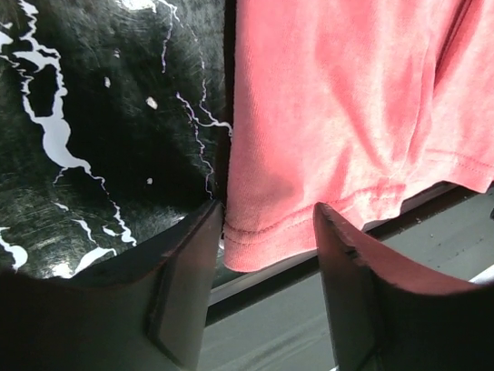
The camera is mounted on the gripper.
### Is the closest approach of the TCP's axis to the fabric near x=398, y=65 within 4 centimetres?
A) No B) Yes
A)

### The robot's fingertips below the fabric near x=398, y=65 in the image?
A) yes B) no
A)

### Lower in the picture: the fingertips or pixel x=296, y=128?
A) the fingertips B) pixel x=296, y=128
A)

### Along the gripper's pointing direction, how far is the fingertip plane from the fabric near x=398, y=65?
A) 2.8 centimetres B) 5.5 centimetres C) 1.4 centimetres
B)

